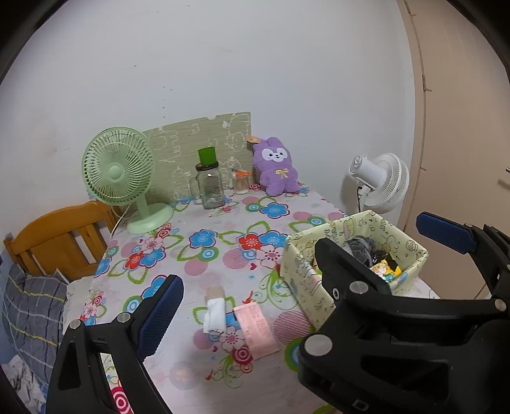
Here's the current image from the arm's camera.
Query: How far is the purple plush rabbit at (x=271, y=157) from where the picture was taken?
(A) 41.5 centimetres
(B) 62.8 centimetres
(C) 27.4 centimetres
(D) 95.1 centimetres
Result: (B)
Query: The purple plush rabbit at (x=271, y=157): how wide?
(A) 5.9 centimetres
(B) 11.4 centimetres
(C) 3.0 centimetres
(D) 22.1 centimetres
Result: (B)
